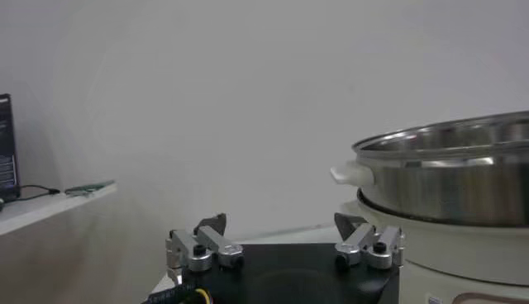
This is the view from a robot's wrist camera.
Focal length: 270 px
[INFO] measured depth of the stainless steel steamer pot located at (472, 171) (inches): 9.2
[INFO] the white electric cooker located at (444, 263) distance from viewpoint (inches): 10.5
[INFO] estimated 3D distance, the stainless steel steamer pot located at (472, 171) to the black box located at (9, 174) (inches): 34.7
